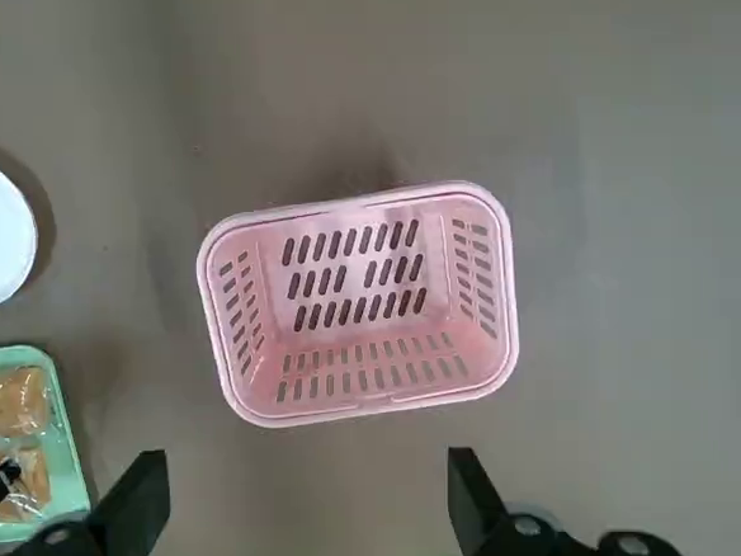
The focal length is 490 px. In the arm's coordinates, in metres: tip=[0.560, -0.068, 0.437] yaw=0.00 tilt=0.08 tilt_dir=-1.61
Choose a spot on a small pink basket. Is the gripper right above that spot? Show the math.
Small pink basket: at (369, 304)
Where the gripper would land: (334, 253)
Offset right in the picture ≈ 0.043 m
Offset up in the picture ≈ -0.062 m
Picture right, in the arm's axes = (cos(yaw), sin(yaw)) = (cos(0.00), sin(0.00)) = (1.000, 0.000)
Picture up, in the arm's axes = (-sin(yaw), cos(yaw)) = (0.000, 1.000)
Move = offset right × picture right + offset up × picture up = 0.043 × (1.000, 0.000) + (-0.062) × (0.000, 1.000) = (0.043, -0.062) m
New position = tip + move = (0.560, -0.068) + (0.043, -0.062) = (0.603, -0.130) m
Length of the move = √(0.043² + (-0.062)²) = 0.075 m
Lined up (within 0.02 m)? 0.075 ≥ 0.02, so no
